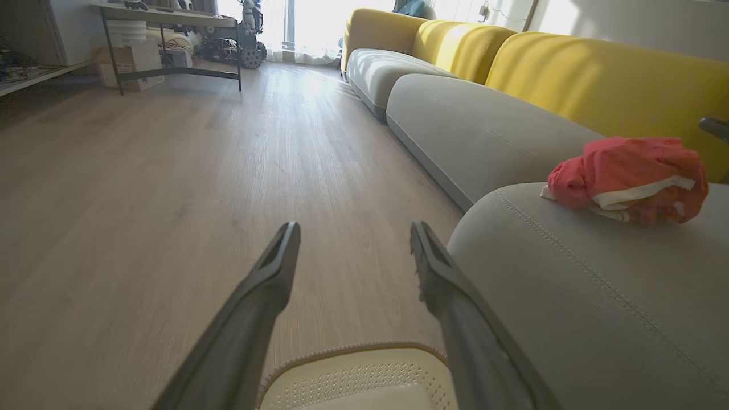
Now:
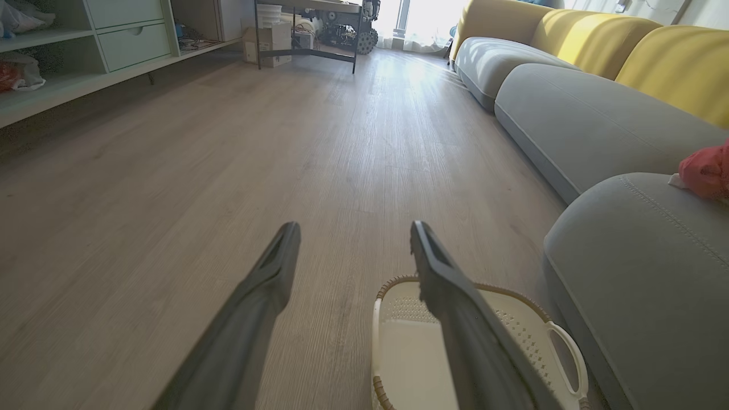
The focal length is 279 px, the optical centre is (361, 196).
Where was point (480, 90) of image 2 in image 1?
[372, 101]
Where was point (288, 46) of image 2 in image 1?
[157, 66]
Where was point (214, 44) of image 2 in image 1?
[53, 71]
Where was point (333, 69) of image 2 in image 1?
[216, 87]
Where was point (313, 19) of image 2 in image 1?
[189, 33]
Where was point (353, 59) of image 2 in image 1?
[237, 76]
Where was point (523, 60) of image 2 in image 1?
[405, 70]
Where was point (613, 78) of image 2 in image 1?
[483, 83]
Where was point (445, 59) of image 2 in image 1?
[338, 70]
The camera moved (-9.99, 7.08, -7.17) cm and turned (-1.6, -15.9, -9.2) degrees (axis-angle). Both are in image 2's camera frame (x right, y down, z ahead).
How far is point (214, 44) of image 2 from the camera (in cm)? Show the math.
Same point in image 1: (53, 71)
Lens distortion: too large to triangulate
Depth by eye: about 175.9 cm
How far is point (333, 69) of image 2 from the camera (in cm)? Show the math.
Same point in image 1: (216, 87)
Lens distortion: small
With the camera's turn undone = (216, 87) rotated by (1.6, 15.9, 9.2) degrees = (320, 74)
Shift in x = 320 - 333 = -13 px
Pixels from centre = 320 - 361 = -41 px
Depth = (focal length * move right - pixels from centre * move ahead) / shift = (279 * (-9.99) - (-41) * (-7.17)) / (-13) = (-2787.21 - 293.97) / (-13) = -3081.18 / (-13) = 237.0 cm
